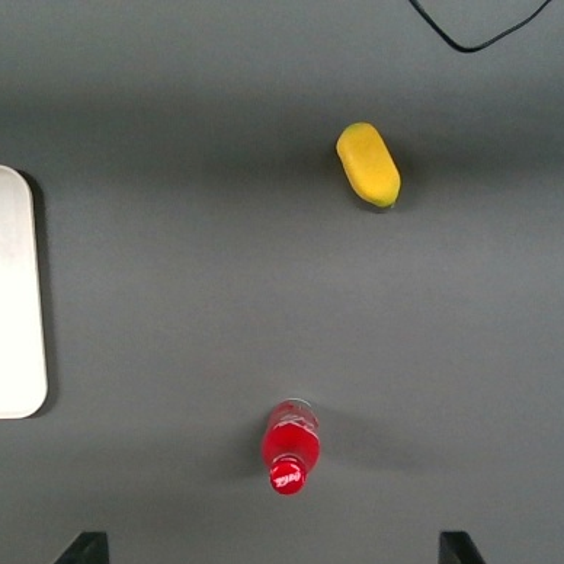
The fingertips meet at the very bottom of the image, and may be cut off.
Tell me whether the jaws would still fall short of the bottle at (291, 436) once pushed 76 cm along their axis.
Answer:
No.
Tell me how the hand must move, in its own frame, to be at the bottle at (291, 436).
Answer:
Left 0.2 cm / down 6.2 cm / forward 31.8 cm.
